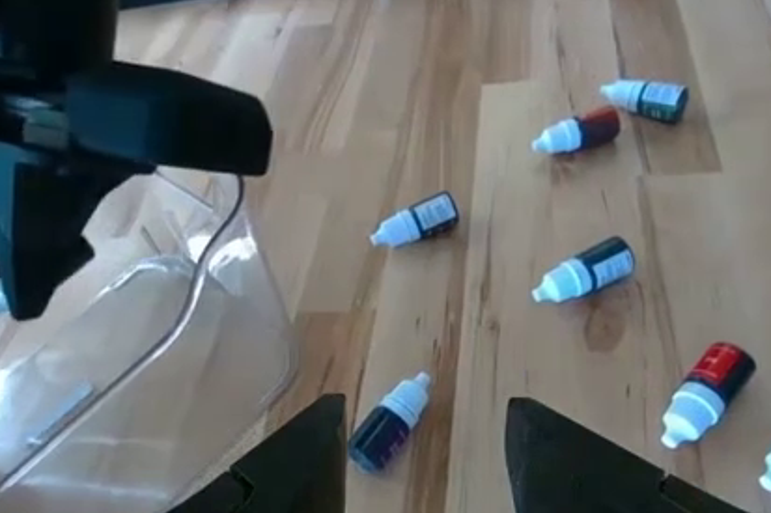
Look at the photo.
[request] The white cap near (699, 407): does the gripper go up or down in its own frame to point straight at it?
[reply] down
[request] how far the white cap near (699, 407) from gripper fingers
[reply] 164mm
